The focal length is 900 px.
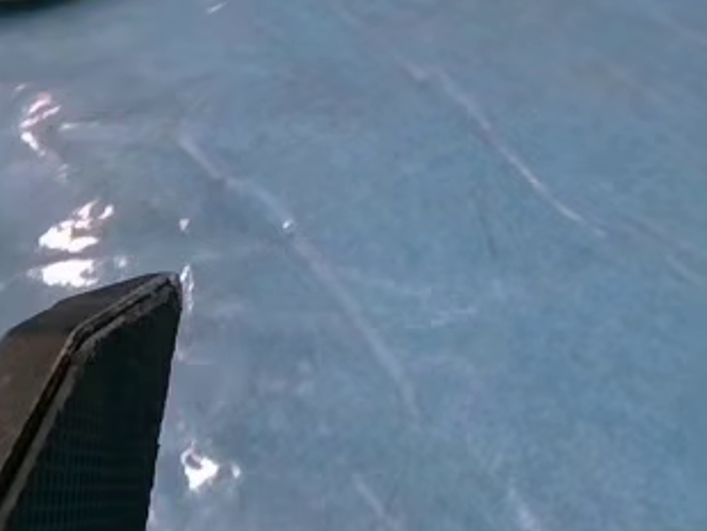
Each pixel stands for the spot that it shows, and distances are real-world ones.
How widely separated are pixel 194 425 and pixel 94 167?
11.5 cm

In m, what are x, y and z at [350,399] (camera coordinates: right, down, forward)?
(0.000, 0.027, 0.181)

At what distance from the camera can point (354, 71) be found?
0.280m

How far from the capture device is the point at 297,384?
18.8 centimetres

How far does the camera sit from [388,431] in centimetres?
17.3

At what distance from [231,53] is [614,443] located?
0.203 m

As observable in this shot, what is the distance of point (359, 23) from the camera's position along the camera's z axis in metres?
0.305

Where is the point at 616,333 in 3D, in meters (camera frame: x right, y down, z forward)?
(0.052, 0.014, 0.178)

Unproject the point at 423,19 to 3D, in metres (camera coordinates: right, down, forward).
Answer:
(0.024, -0.082, 0.298)

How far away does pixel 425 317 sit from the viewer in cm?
19.3

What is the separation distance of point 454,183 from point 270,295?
2.14 inches

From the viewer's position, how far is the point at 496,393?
174 millimetres

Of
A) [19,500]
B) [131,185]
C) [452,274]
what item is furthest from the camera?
[131,185]

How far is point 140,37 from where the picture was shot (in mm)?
337

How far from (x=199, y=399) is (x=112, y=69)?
6.73 inches

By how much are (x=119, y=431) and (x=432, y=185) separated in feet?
0.501

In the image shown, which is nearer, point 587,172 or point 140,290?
point 140,290

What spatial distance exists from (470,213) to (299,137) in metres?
0.065

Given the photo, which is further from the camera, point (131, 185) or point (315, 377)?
point (131, 185)

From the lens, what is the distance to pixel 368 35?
297mm

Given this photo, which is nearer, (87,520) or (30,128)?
(87,520)

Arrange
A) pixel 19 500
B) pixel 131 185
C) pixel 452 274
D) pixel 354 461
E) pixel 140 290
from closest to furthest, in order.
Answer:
pixel 19 500, pixel 140 290, pixel 354 461, pixel 452 274, pixel 131 185

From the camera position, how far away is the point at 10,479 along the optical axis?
0.067 m
